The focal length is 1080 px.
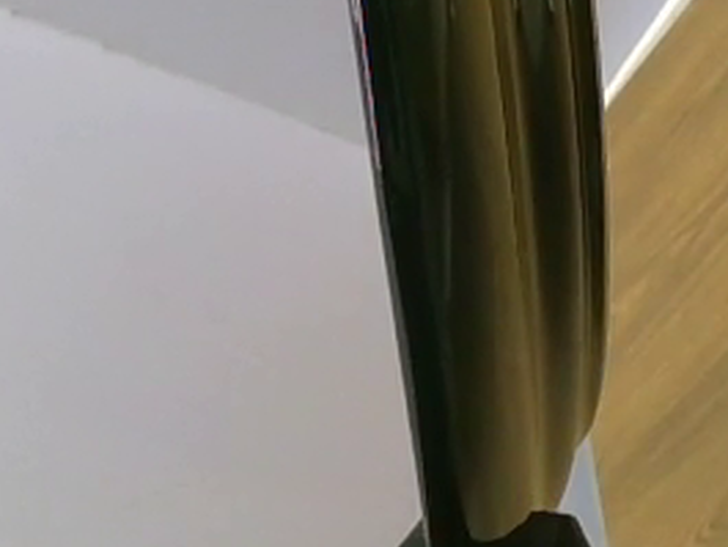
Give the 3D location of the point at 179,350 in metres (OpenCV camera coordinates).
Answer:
(-0.093, 0.041, 0.577)

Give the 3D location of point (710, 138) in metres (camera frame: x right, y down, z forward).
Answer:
(0.187, -0.074, 0.573)

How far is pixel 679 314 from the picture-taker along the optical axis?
547mm

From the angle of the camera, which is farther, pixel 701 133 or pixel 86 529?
pixel 701 133

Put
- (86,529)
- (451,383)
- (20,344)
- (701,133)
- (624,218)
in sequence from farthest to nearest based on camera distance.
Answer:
(624,218) → (701,133) → (20,344) → (86,529) → (451,383)

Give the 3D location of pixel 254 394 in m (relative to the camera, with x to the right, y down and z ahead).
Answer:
(-0.056, 0.064, 0.578)

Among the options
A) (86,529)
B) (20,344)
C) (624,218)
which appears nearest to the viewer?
(86,529)

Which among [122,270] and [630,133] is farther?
[630,133]

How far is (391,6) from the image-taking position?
9.0 centimetres

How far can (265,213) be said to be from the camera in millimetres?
677

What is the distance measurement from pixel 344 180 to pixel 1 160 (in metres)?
0.21

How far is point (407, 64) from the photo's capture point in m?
0.09

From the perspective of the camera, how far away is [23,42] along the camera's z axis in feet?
2.25

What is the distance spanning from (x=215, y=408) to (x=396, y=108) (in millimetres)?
481

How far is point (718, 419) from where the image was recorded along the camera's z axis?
490mm

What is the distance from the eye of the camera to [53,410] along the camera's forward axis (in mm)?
521

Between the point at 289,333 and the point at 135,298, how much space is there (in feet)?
0.28

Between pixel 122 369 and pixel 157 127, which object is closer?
pixel 122 369

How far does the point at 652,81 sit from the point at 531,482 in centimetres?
57.5

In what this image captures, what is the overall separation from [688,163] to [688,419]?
0.15 metres

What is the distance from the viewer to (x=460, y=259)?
0.328 feet

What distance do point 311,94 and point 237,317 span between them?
7.69 inches

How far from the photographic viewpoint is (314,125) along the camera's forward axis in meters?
0.76
